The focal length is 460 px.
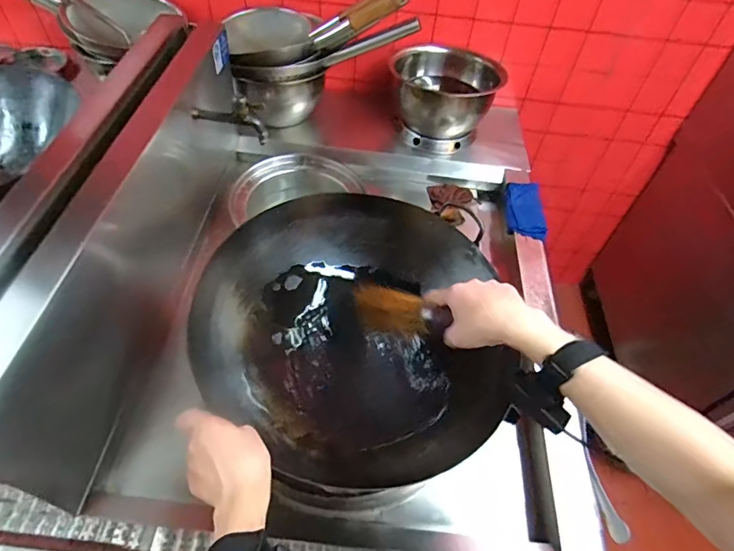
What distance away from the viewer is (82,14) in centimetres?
113.7

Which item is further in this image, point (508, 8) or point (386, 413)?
point (508, 8)

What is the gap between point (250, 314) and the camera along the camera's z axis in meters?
0.762

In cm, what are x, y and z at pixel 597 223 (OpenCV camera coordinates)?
(89.5, -20.2, 179.6)

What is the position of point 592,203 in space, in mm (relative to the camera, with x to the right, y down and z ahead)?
(854, -272, 1754)

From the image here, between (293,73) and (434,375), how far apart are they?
0.792 m

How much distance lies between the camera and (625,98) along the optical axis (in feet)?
4.660

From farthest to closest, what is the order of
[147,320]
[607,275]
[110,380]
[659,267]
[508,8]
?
[607,275] > [659,267] > [508,8] > [147,320] > [110,380]

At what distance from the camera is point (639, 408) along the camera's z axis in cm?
40.1

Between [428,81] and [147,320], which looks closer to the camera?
[147,320]

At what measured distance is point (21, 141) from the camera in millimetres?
1075

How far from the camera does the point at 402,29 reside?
1065 millimetres

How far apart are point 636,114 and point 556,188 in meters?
0.378

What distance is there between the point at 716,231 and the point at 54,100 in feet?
5.180

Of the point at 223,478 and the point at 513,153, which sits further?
the point at 513,153

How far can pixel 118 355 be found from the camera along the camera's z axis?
2.589ft

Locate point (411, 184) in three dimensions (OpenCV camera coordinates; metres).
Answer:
(0.117, -0.240, 1.229)

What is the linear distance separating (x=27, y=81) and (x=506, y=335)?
1.188 meters

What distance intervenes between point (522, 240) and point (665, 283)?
605 millimetres

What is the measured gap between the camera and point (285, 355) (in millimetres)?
783

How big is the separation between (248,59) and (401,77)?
373mm

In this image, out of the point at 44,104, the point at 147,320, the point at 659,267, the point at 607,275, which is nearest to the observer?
the point at 147,320

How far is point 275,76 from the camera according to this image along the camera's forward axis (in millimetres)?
1110
